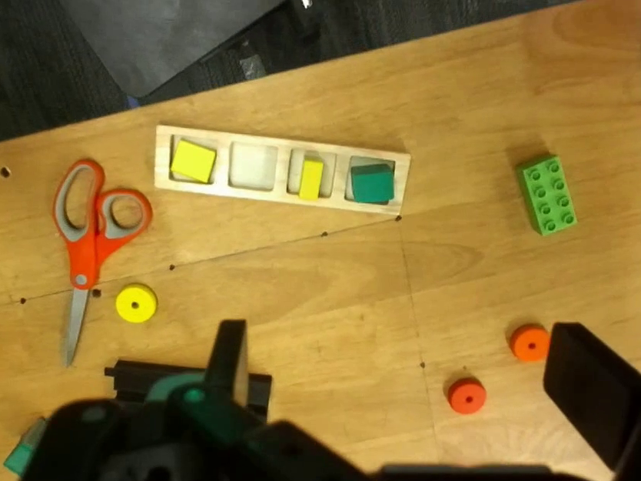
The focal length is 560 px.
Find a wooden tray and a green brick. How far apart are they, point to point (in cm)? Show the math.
Wooden tray: pixel (276, 193), depth: about 48.8 cm
Green brick: pixel (547, 195), depth: about 48.6 cm
Offset in the image plane: about 23.4 cm
Depth offset = 48.8 - 48.6 = 0.2 cm
Straight-line distance = sqrt(offset in the image plane^2 + depth offset^2) = sqrt(23.4^2 + 0.2^2) = 23.4 cm
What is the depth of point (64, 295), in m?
0.532
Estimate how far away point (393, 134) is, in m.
0.484
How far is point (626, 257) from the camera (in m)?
0.526
